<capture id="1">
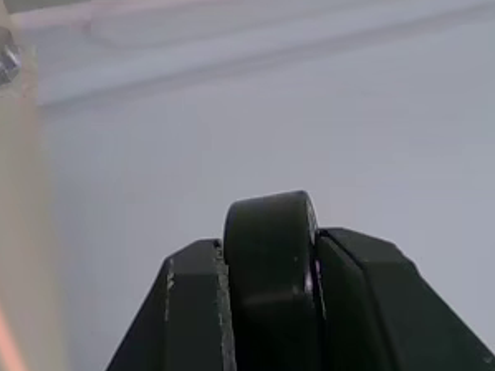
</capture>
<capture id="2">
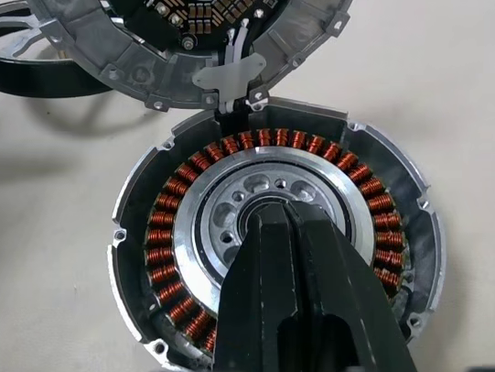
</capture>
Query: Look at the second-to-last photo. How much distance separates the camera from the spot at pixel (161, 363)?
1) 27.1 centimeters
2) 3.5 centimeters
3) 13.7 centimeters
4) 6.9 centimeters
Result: 4
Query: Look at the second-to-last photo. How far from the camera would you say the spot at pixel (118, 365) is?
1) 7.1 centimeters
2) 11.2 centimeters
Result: 1
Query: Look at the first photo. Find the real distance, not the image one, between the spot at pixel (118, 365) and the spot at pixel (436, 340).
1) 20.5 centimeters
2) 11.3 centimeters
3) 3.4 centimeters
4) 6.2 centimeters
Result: 3
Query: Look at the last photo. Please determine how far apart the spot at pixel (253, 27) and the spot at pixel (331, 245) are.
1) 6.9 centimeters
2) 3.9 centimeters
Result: 1
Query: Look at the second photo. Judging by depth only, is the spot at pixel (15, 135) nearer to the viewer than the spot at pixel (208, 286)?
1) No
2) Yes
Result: 1
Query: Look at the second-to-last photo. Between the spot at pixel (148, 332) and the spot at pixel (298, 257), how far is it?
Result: 2.4 centimeters
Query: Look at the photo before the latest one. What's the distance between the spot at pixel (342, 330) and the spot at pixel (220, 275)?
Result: 1.7 centimeters
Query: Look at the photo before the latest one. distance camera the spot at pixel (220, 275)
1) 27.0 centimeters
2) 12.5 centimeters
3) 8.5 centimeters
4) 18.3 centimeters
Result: 3
